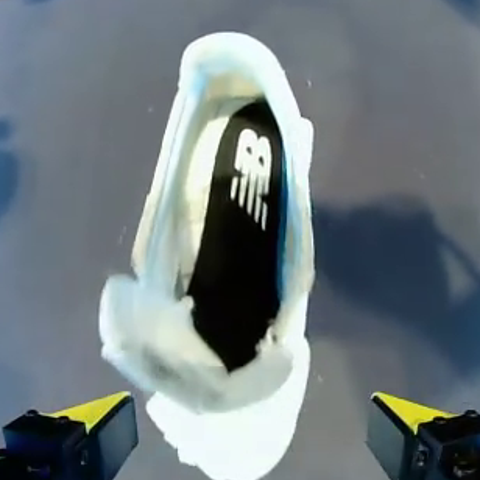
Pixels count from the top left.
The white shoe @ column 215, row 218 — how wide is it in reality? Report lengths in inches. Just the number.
3.3
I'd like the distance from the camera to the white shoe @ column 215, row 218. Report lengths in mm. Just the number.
197
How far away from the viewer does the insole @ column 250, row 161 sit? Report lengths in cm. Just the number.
19.2
